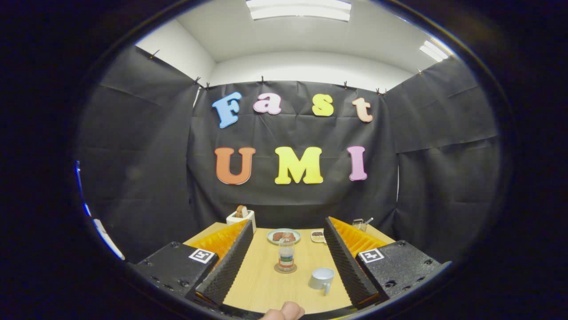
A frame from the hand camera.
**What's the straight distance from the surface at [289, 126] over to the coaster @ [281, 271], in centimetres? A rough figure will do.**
107 cm

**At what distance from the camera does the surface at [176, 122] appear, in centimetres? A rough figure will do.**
87 cm

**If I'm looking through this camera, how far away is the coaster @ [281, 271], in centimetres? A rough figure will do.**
42 cm

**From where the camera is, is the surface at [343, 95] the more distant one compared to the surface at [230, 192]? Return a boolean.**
true

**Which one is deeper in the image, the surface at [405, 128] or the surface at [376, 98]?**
the surface at [376, 98]

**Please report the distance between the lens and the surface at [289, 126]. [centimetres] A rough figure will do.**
111 cm

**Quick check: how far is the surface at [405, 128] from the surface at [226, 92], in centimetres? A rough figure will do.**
172 cm

